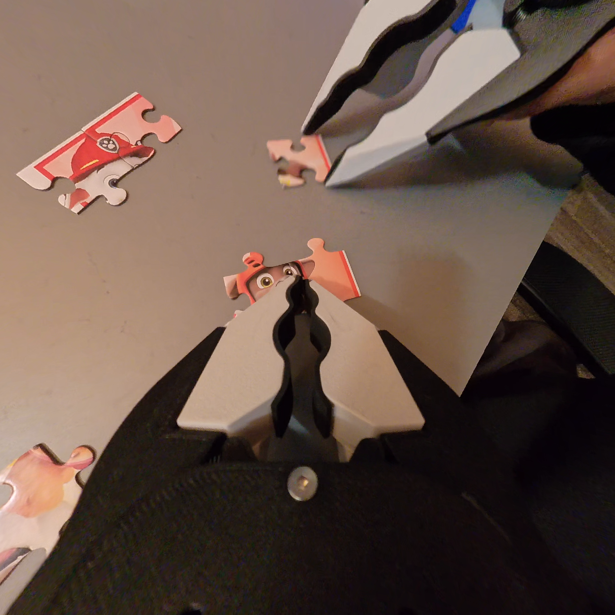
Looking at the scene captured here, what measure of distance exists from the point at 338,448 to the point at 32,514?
13.2cm

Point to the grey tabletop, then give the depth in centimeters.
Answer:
(166, 299), 13.4 centimeters

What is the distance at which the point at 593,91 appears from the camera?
126mm

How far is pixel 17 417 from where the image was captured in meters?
0.11

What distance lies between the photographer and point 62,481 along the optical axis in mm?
108

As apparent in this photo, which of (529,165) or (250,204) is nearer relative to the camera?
(250,204)

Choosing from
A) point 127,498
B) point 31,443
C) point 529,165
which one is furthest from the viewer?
point 529,165

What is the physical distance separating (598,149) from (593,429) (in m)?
0.19

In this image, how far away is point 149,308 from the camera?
0.13 meters

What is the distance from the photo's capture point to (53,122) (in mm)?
139

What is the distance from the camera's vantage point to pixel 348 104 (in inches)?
7.75

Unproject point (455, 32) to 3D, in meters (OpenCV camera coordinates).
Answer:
(0.138, -0.258, 0.242)

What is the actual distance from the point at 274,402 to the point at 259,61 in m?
0.23

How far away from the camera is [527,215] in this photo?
0.22 meters

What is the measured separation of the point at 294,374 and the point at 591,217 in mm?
2003

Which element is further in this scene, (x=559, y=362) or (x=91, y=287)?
(x=559, y=362)

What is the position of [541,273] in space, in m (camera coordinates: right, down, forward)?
(0.258, -0.037, 0.284)

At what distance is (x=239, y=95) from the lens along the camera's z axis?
17.4 centimetres
